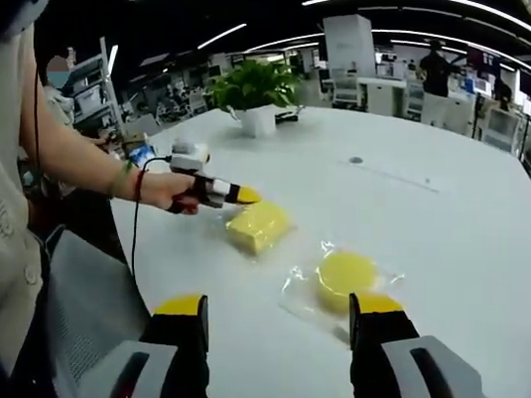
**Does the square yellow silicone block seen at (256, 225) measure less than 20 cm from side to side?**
Yes.

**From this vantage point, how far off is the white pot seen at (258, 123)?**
Estimated at 79.3 cm.

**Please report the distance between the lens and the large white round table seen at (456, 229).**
It's about 29.5 cm away.

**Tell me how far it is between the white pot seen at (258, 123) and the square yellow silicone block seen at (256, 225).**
Just about 57.7 cm.

